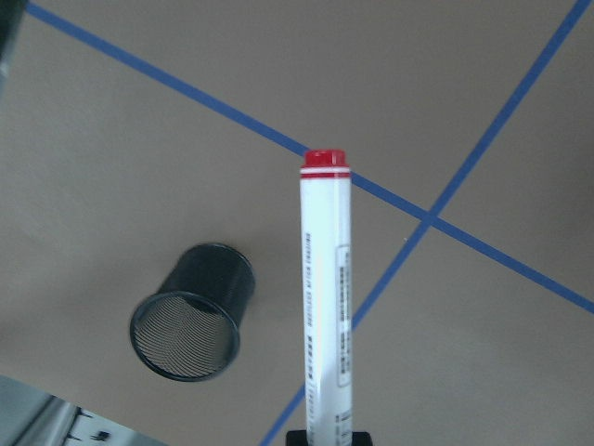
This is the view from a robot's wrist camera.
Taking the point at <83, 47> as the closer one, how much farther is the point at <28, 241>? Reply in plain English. My estimate is 7.6 cm.
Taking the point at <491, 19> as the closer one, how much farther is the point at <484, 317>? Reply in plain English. My estimate is 9.6 cm.
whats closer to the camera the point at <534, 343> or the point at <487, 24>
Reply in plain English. Looks like the point at <487, 24>.
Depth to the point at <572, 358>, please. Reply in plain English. Somewhere near 44.4 cm.
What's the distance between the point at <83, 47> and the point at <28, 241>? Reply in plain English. ~20.7 cm
